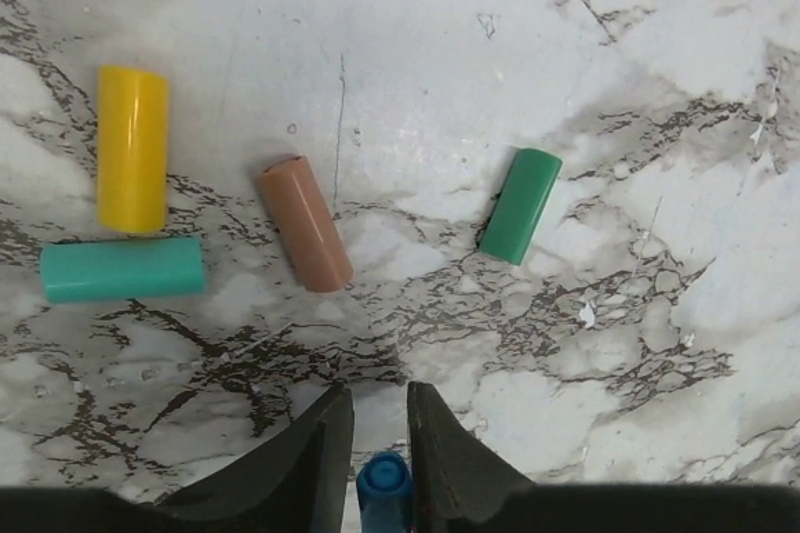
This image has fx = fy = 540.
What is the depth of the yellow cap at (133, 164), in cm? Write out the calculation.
Physical size: about 3.0 cm
Endpoints: (133, 69), (133, 232)
Apparent size = 232 - 69 = 163 px
Depth = focal length * physical size / apparent size = 540 * 3.0 / 163 = 9.9 cm
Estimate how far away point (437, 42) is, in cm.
12.9
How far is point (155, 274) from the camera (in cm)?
11.3
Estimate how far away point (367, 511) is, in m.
0.126
